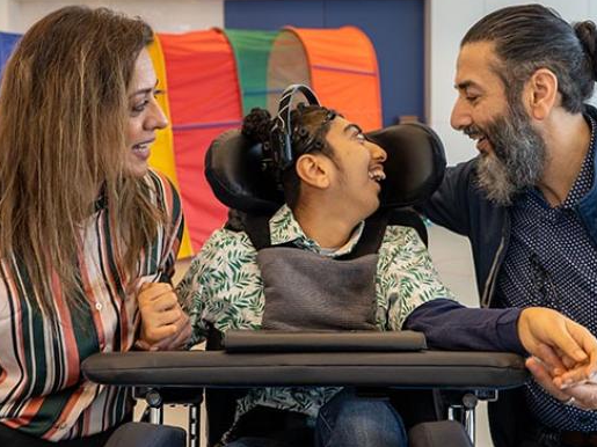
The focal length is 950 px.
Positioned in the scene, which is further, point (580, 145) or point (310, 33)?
point (310, 33)

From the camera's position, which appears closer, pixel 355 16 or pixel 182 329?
pixel 182 329

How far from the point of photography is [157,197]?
1.88 metres

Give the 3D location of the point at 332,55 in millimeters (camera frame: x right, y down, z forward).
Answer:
(234, -1174, 6544)

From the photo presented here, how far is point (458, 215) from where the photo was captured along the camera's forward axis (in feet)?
6.76

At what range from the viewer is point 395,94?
9.30 m

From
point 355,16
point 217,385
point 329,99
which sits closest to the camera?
point 217,385

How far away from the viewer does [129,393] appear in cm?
179

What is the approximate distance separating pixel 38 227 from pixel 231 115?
15.9 feet

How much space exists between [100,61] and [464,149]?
740cm

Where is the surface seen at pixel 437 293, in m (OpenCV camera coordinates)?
(0.27, 0.14, 1.86)

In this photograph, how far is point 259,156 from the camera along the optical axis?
2.05 metres

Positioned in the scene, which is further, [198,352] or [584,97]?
[584,97]

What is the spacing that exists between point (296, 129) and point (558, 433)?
31.9 inches

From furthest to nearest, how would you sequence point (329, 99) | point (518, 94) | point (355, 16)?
1. point (355, 16)
2. point (329, 99)
3. point (518, 94)

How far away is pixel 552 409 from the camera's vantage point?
174 cm

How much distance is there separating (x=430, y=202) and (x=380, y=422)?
63 cm

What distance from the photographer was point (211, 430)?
186 centimetres

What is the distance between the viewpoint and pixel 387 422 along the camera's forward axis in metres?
1.64

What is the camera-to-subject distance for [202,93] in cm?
631

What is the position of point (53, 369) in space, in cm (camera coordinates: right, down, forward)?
(-43, 26, 167)

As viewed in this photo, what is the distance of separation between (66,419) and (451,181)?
950 mm

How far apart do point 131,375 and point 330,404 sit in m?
0.38
